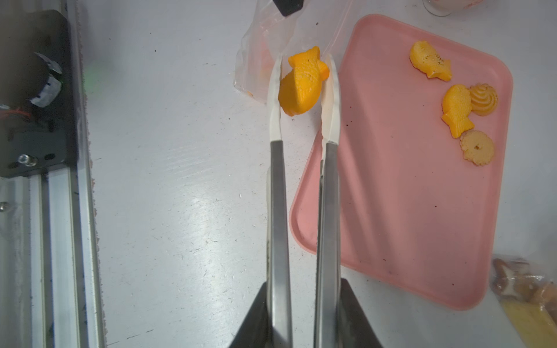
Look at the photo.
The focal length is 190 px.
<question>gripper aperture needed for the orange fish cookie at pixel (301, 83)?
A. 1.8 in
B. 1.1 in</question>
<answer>B.</answer>
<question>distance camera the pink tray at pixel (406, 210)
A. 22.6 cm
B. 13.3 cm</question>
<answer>A.</answer>
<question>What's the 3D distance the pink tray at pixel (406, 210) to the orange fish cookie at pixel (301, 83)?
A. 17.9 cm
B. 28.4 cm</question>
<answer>A.</answer>
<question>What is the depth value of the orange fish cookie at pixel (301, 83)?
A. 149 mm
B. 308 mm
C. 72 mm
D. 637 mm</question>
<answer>A.</answer>
